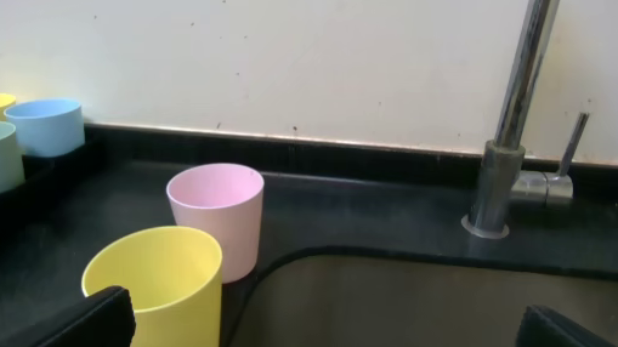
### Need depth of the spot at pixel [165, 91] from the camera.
0.509 meters

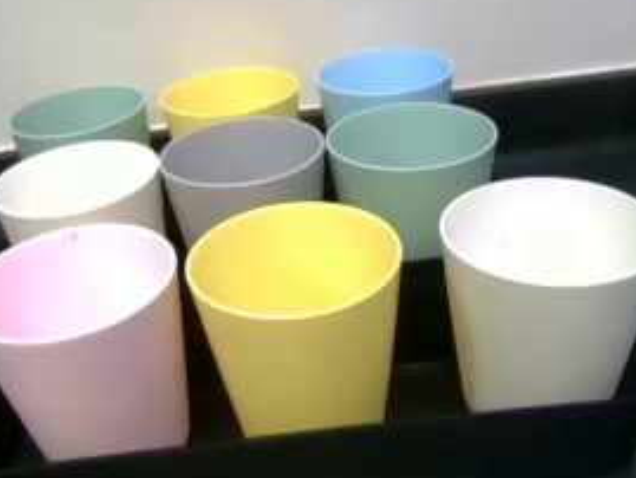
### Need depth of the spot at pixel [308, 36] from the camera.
0.463 meters

